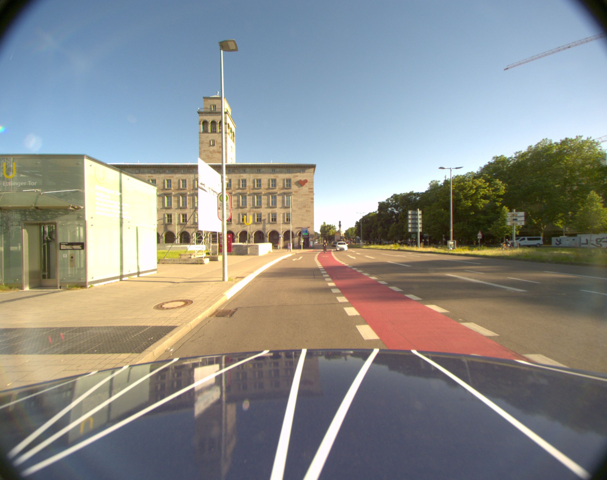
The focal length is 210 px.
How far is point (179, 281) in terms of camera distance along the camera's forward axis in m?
8.80

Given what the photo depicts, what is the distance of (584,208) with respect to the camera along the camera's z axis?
2293 centimetres

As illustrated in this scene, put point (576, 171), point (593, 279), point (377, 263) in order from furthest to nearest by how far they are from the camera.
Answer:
point (576, 171) > point (377, 263) > point (593, 279)

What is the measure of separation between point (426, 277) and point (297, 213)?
44.3m

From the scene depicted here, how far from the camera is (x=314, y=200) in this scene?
169ft

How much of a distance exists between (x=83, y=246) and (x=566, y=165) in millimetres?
82726

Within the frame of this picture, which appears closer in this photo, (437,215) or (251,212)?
(251,212)

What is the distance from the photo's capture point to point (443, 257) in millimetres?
15978

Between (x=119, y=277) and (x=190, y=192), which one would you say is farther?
(x=190, y=192)

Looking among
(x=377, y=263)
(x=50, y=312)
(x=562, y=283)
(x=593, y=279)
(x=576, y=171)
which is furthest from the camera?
(x=576, y=171)

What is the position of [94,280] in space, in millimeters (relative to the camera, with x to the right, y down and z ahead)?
(-6968, 1269, 7056)

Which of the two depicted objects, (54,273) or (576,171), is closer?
(54,273)

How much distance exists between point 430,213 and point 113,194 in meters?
56.2

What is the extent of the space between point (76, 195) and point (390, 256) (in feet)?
62.7

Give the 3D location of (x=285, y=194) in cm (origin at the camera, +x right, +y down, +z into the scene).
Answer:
(-461, -1159, 5140)

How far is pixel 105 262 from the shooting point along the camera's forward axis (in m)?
7.44

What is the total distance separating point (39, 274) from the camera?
7.10 m

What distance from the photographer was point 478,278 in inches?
314

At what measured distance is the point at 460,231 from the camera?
5001cm

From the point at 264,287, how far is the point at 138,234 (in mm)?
6009

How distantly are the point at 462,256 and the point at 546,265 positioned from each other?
5.79 m

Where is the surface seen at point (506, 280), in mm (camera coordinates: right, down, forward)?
(7007, 1332, 7382)

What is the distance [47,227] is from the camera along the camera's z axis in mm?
7209
